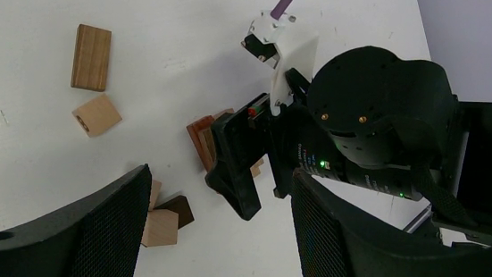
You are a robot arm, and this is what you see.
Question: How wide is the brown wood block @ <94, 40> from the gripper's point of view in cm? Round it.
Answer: 3 cm.

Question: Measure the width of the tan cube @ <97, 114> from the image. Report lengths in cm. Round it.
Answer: 3 cm.

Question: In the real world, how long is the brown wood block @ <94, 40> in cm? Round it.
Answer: 6 cm.

